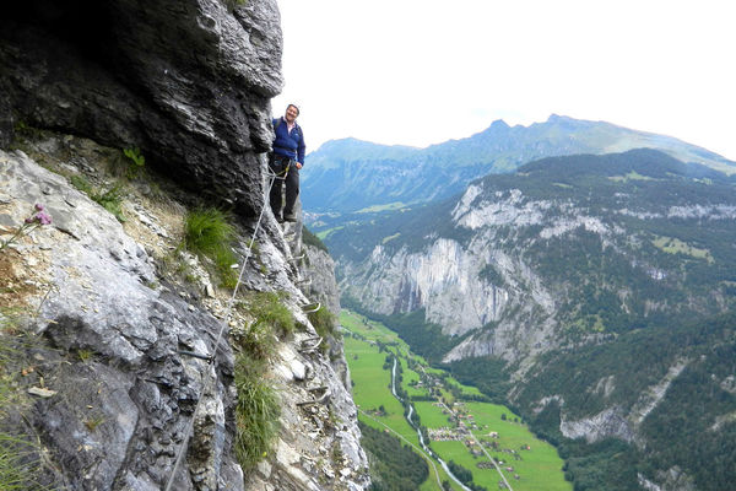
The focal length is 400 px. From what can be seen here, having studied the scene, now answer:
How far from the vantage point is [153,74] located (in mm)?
7422

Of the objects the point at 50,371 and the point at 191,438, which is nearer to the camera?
the point at 50,371

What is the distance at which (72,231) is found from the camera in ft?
16.3

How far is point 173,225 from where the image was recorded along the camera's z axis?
779 cm

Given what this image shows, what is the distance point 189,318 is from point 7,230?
7.76 ft

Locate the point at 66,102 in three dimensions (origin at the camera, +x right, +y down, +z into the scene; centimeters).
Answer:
(-517, -245, 684)

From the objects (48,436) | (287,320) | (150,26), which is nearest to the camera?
(48,436)

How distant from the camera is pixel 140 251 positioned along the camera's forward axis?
595 centimetres

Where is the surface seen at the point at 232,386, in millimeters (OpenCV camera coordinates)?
(-2055, 2130, 6047)

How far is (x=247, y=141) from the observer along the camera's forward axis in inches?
351

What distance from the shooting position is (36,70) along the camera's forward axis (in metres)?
6.48

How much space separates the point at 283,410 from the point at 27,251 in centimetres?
484

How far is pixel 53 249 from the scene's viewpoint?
4441 millimetres

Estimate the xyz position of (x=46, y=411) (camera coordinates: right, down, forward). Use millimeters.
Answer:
(-2624, 1355, 3250)

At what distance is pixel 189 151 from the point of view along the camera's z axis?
823 centimetres

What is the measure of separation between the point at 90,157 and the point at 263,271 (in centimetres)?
422

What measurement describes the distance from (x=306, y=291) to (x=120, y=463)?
48.2 feet

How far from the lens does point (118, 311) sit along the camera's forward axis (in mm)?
4543

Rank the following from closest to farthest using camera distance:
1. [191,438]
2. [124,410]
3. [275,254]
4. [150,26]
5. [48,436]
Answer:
[48,436] < [124,410] < [191,438] < [150,26] < [275,254]

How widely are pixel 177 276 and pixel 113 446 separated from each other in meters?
3.33

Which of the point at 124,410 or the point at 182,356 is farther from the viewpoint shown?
the point at 182,356

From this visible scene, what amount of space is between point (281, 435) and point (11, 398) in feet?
14.7

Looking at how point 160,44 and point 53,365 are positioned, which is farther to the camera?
point 160,44
